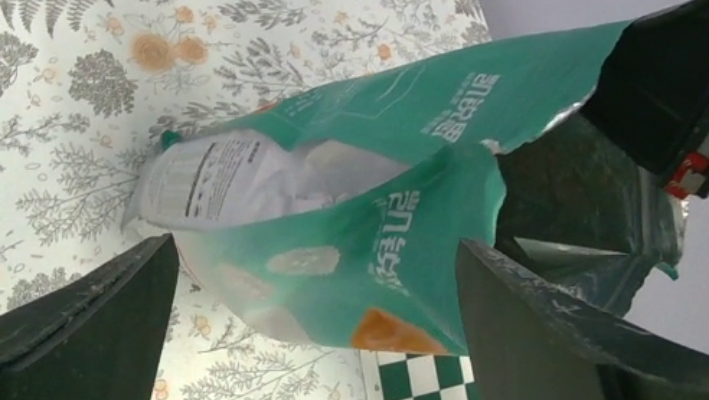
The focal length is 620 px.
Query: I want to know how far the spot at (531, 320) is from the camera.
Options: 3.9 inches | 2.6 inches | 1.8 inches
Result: 3.9 inches
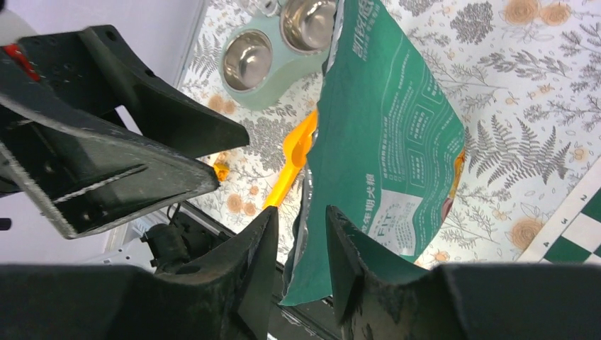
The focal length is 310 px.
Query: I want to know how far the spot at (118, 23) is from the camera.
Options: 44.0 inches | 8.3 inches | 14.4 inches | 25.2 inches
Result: 25.2 inches
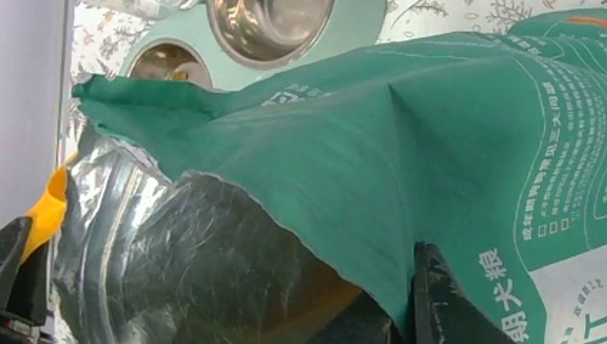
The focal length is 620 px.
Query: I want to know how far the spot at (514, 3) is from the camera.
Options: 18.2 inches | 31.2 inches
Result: 18.2 inches
